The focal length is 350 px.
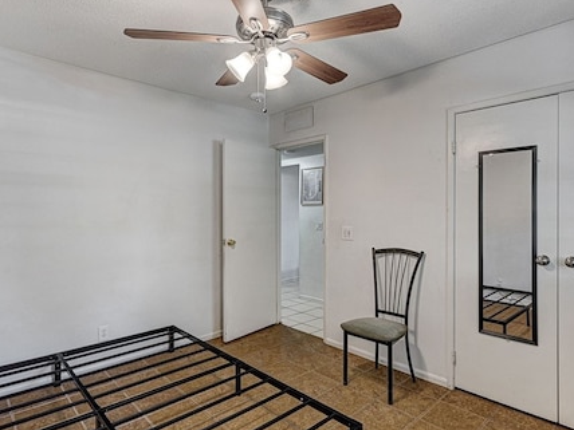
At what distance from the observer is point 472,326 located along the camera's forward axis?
2.42 meters

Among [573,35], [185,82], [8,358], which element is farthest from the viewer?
[185,82]

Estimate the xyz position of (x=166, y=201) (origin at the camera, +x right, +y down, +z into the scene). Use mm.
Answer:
(-1111, -126, 3203)

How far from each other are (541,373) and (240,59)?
2533 millimetres

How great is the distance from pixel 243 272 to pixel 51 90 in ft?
7.39

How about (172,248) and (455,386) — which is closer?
(455,386)

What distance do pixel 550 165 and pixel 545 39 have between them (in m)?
0.78

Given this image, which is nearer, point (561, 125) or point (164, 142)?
point (561, 125)

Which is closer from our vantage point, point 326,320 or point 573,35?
point 573,35

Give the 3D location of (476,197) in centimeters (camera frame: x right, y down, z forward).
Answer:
(132, -12, 239)

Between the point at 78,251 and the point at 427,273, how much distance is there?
107 inches

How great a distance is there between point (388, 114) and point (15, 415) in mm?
3417

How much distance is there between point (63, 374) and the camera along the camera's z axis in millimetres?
2745

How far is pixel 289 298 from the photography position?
521cm

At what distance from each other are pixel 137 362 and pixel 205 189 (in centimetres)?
166

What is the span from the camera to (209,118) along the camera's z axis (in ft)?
11.4

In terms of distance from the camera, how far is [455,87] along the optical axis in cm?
248

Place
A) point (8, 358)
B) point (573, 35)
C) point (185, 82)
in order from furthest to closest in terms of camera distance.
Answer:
point (185, 82) > point (8, 358) > point (573, 35)

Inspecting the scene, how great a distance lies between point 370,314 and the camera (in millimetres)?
3029

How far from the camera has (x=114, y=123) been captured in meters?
2.89

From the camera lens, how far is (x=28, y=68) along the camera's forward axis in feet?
8.13

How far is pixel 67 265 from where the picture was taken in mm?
2646

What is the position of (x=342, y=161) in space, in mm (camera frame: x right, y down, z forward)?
(527, -509, 3255)
